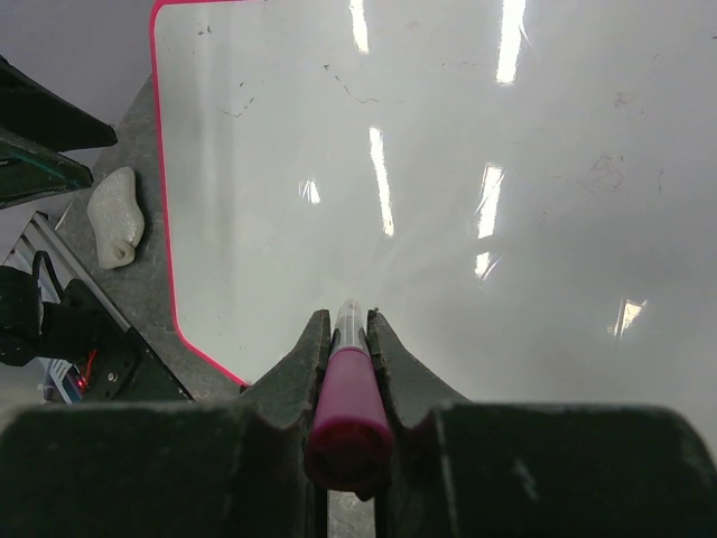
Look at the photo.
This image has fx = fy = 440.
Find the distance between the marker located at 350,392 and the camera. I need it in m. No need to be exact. 0.08 m
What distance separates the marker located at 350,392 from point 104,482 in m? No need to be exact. 0.05 m
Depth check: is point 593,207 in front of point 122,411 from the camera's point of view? No
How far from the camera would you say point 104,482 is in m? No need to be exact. 0.03 m
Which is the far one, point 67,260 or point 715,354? Point 67,260
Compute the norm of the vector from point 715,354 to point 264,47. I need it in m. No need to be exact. 0.26 m
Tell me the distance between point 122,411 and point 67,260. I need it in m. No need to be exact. 0.70 m
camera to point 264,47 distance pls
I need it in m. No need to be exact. 0.25 m
